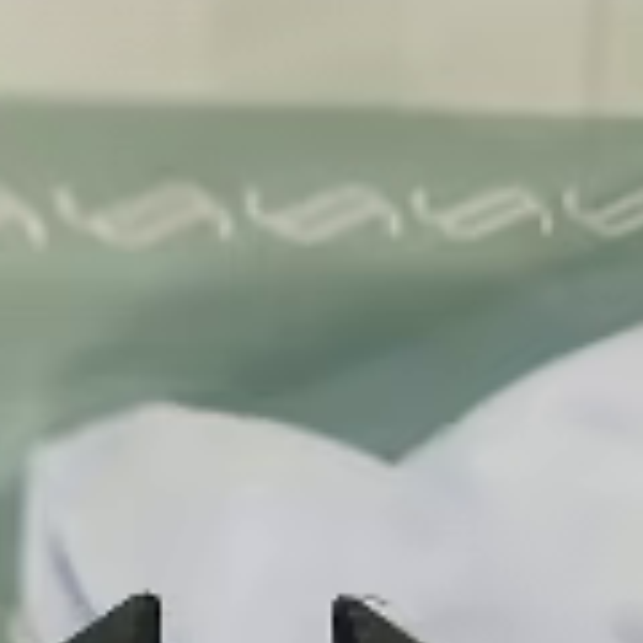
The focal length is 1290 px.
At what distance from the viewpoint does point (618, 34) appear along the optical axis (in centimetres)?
26.5

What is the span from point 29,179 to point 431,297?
0.083 meters

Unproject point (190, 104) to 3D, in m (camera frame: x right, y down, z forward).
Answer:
(-0.023, -0.038, 0.229)

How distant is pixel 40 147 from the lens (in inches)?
8.63

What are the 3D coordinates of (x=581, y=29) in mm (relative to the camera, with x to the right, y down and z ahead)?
(51, -57, 261)

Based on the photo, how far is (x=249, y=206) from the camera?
23.8cm

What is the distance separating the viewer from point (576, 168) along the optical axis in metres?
0.267

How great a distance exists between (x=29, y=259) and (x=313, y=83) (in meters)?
0.061

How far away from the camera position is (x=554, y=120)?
26.3cm

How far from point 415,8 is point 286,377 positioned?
72 millimetres

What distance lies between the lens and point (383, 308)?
0.254 m

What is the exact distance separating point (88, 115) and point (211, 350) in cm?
4.8

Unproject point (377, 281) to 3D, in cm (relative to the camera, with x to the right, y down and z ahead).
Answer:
(1.1, -0.8, 25.2)

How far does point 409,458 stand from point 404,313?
0.096 ft

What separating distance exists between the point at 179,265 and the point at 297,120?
0.112 ft

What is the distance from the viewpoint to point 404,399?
26.0 centimetres

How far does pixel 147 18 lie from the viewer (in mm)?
223

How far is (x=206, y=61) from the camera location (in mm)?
229
